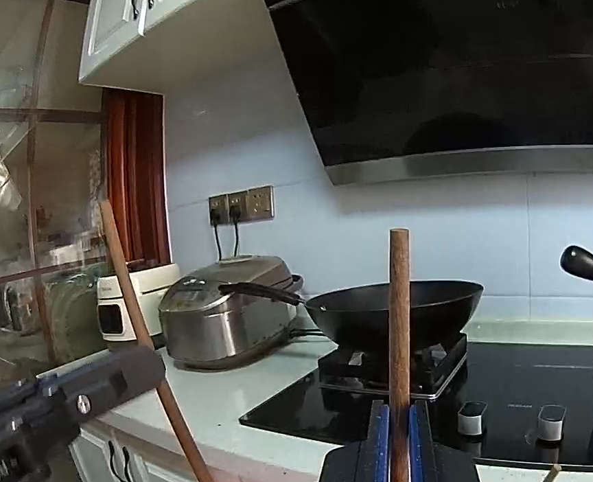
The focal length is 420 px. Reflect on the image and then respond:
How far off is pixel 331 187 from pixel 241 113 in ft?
1.319

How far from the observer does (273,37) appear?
42.76 inches

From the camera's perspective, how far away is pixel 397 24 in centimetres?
70.3

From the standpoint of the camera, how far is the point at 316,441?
1.730 feet

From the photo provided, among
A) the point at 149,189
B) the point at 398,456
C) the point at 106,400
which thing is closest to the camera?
the point at 398,456

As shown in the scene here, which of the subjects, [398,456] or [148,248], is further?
[148,248]

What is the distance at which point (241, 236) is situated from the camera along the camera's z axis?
128.6cm

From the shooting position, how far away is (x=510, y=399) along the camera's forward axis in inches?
21.06

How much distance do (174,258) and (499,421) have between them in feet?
4.081

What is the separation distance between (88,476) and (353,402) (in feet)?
2.909

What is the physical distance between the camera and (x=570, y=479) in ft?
1.063

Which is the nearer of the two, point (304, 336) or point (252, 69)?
point (304, 336)

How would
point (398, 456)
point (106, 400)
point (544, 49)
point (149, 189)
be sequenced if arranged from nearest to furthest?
point (398, 456)
point (106, 400)
point (544, 49)
point (149, 189)

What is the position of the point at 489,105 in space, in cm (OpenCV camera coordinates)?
(34.1, -26.5, 70.4)

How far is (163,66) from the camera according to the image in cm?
121.0

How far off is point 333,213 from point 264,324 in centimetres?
34.3

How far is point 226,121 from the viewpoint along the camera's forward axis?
1298 millimetres

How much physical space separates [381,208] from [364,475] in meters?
0.967

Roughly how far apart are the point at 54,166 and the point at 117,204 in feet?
0.923

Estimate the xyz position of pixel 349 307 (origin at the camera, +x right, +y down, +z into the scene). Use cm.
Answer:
(10.3, 12.9, 81.4)

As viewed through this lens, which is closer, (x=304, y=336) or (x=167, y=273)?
(x=304, y=336)

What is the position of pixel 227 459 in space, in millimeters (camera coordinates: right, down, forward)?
(-110, 296, 534)

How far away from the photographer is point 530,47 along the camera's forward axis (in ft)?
1.986
